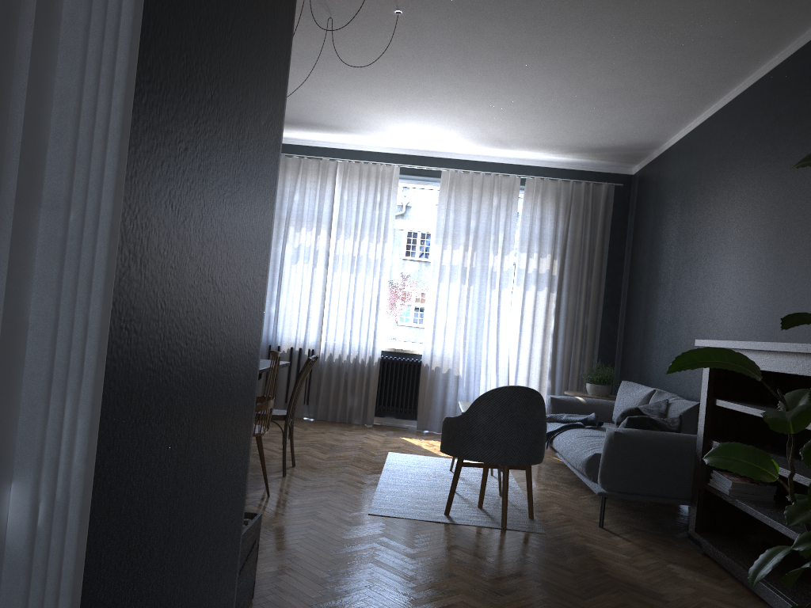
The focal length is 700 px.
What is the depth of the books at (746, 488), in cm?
373.6
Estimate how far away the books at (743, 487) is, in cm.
372.7
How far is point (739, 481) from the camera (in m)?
3.73
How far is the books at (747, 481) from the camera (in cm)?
372.8
